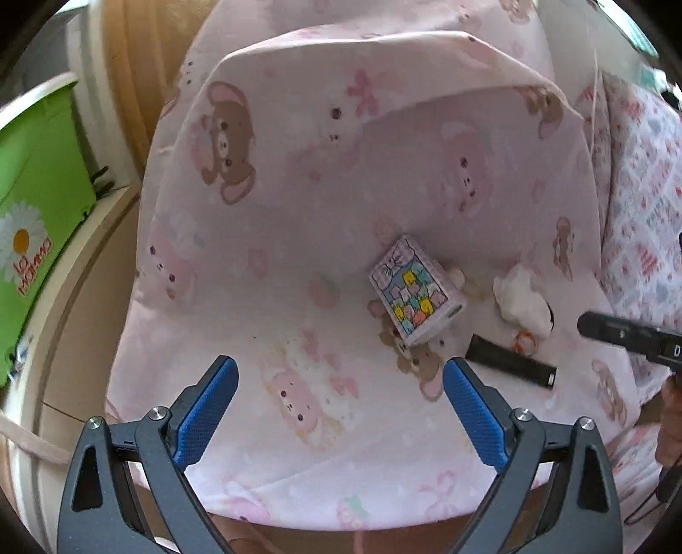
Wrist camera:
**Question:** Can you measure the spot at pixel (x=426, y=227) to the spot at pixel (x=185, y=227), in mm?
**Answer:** 195

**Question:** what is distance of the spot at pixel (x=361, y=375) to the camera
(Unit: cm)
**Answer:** 18.8

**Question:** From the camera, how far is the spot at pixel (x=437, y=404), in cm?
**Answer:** 17.2

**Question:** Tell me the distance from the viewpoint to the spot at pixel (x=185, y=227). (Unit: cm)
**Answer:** 17.8

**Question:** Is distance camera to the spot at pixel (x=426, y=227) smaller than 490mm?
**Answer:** Yes

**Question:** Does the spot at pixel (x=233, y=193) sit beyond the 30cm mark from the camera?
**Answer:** No

